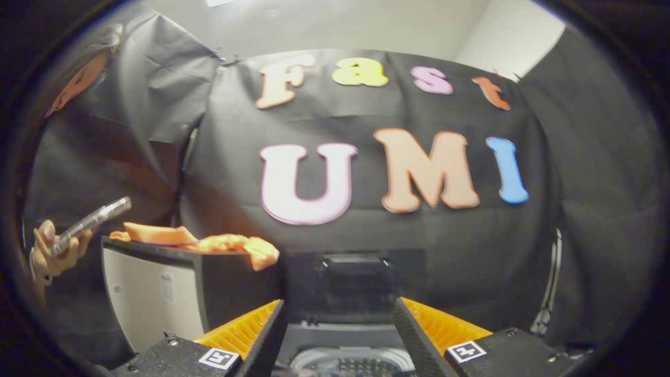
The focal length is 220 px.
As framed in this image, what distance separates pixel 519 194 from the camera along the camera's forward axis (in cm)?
56.9

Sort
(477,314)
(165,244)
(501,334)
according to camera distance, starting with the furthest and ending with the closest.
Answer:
(477,314) > (165,244) > (501,334)

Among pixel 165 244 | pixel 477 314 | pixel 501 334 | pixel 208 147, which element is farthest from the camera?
pixel 208 147

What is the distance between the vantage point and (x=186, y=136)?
2.250 ft

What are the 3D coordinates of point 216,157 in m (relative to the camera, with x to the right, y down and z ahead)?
(-0.383, -0.126, 0.642)

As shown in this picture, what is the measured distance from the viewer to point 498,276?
0.496 m

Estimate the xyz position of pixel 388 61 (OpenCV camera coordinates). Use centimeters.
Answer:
(21.3, -62.5, 77.1)

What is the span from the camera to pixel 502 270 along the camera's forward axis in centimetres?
50.0

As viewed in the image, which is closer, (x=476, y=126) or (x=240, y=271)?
(x=240, y=271)

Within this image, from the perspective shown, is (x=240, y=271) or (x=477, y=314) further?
(x=477, y=314)

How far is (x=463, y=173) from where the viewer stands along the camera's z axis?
59.5 cm

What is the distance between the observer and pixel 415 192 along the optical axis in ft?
1.905

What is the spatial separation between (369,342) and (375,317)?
7.7 cm

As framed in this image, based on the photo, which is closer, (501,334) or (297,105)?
(501,334)

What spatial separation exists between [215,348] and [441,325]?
111mm

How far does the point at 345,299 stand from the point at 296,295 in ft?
0.389

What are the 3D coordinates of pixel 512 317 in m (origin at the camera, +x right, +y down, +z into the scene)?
(0.642, 0.503, 0.458)

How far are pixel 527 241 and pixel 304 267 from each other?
2.387 feet

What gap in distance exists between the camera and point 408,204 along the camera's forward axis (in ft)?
1.861

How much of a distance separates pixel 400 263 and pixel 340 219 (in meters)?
0.204

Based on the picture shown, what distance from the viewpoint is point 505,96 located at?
72.1 cm

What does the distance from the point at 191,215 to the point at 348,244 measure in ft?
1.673

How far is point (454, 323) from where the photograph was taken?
0.082 m
